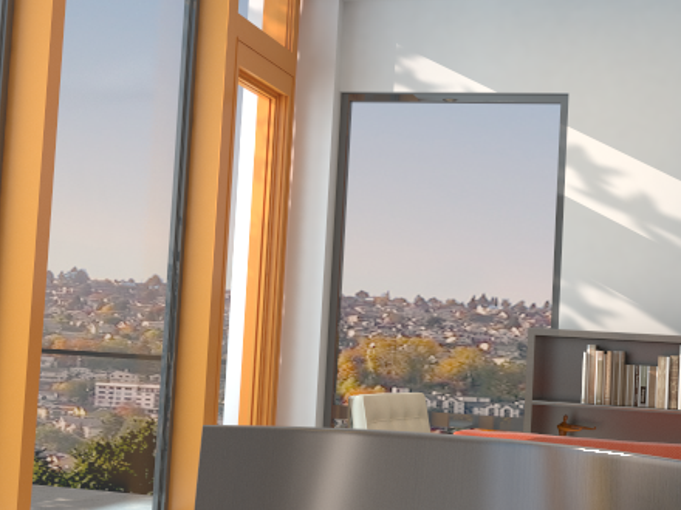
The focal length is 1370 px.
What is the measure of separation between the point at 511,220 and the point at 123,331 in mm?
2753

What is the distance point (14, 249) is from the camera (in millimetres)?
5244

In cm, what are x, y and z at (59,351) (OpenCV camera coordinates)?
(-121, 42, 589)

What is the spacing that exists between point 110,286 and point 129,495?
1066mm

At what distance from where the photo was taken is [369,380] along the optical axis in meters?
8.41

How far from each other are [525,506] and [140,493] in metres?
5.62

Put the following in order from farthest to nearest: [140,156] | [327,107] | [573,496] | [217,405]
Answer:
[327,107] → [217,405] → [140,156] → [573,496]

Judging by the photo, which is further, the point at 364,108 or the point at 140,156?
the point at 364,108

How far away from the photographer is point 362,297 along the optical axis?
8.46 meters

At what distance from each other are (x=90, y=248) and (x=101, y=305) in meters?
0.30

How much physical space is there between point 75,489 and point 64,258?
3.42 feet

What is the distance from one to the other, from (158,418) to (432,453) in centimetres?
569

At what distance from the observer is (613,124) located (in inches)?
318

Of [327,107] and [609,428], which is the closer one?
[609,428]

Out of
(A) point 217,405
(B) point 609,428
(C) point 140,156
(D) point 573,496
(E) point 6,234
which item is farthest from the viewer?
(B) point 609,428

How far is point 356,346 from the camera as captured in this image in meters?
8.45

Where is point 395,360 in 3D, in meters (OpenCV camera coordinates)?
(0.33, 0.65, 8.37)

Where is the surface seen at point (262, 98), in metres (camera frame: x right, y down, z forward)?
(-0.46, -0.93, 8.11)

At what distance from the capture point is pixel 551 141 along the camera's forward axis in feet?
27.0

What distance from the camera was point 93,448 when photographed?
6.26 meters

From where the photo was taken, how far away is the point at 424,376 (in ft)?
27.3

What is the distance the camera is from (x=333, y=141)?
8424mm
